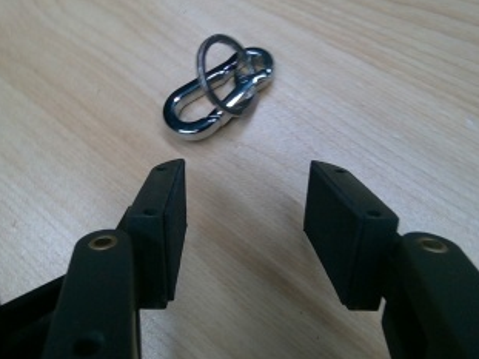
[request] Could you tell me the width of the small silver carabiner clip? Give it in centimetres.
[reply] about 2.4 cm
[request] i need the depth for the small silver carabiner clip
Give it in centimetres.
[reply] about 12.9 cm
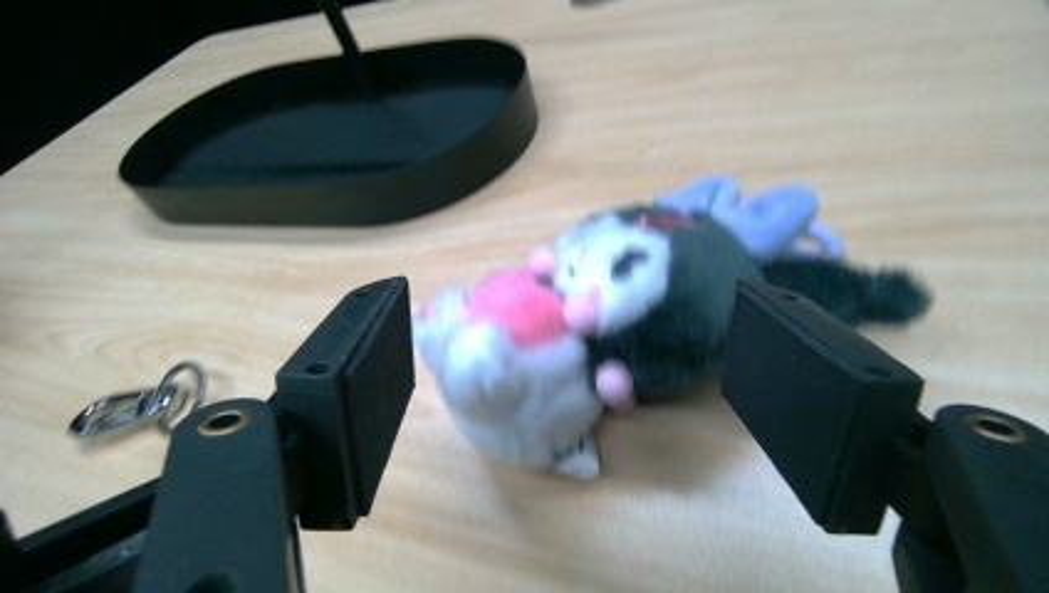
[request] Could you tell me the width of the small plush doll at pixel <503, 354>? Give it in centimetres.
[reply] about 3.9 cm
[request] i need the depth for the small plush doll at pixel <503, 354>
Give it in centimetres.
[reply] about 13.3 cm
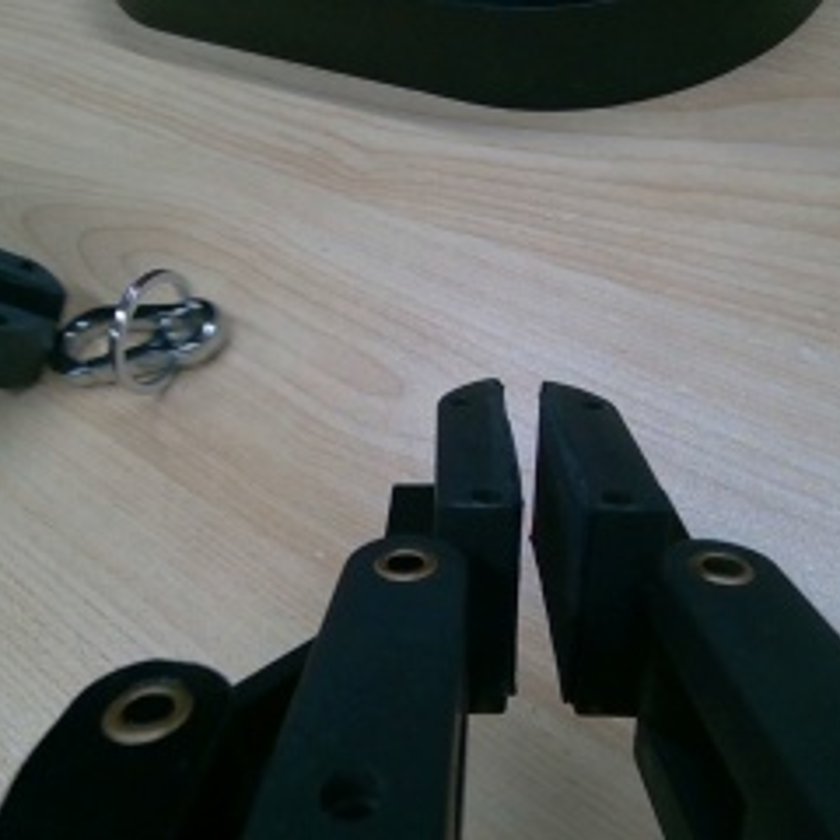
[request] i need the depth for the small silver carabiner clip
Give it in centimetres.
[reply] about 18.9 cm
